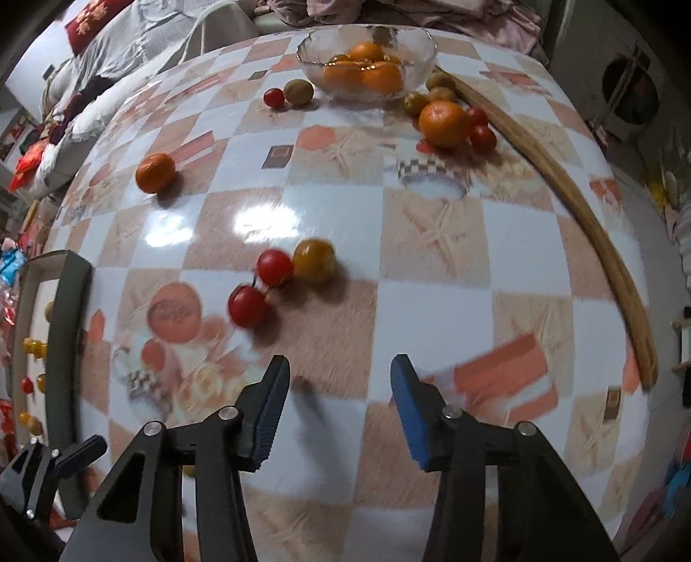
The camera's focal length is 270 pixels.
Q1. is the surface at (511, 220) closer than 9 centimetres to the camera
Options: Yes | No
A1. No

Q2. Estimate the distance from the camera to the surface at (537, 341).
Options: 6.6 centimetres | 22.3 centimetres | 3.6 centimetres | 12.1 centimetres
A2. 12.1 centimetres

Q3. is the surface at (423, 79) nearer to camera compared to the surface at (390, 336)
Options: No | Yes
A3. No

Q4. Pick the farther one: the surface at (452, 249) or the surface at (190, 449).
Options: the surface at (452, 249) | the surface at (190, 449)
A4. the surface at (452, 249)

